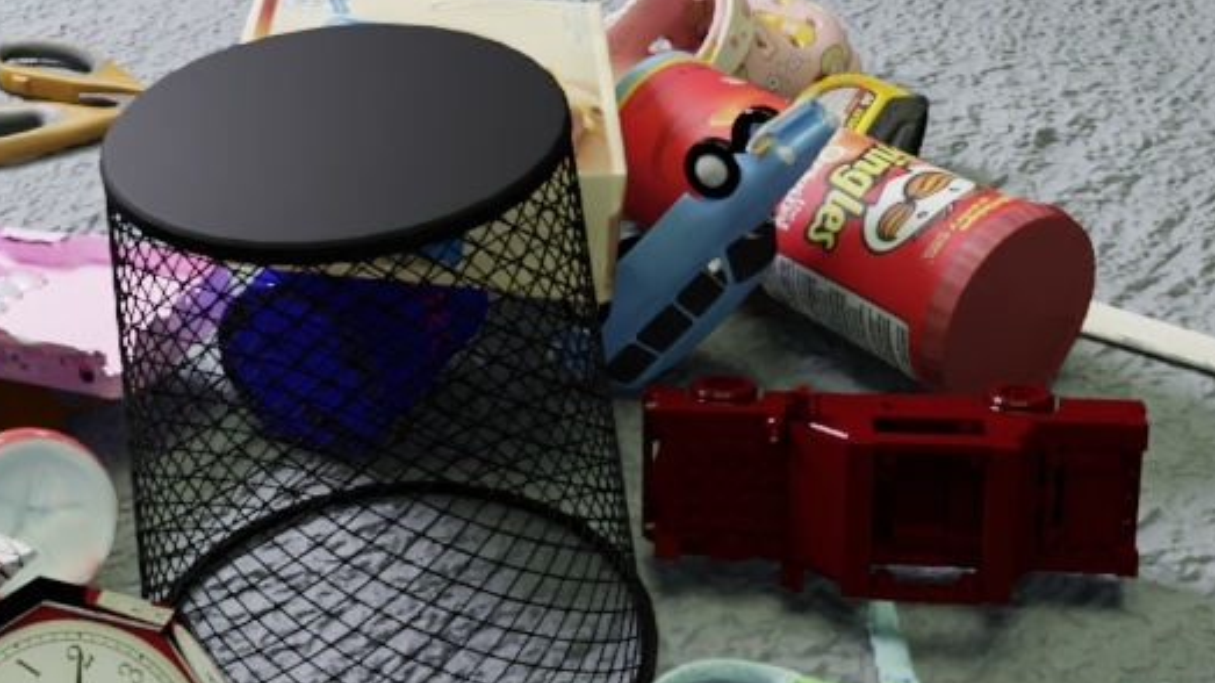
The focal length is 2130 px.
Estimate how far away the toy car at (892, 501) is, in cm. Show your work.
Edge pixels: (640, 476), (1140, 495)
Actual size across the view ≈ 17.2 cm
Apparent size = √((1140 − 640)² + (495 − 476)²) = 500 px
Depth = focal length × actual size / apparent size = 2130 × 17.2 / 500 = 73.3 cm
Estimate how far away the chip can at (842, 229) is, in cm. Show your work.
Edge pixels: (621, 138), (1081, 329)
Actual size across the view ≈ 20.8 cm
Apparent size = √((1081 − 621)² + (329 − 138)²) = 498 px
Depth = focal length × actual size / apparent size = 2130 × 20.8 / 498 = 89.0 cm
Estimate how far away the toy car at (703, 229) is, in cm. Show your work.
Edge pixels: (803, 103), (616, 387)
Actual size across the view ≈ 13.5 cm
Apparent size = √((803 − 616)² + (387 − 103)²) = 340 px
Depth = focal length × actual size / apparent size = 2130 × 13.5 / 340 = 84.6 cm
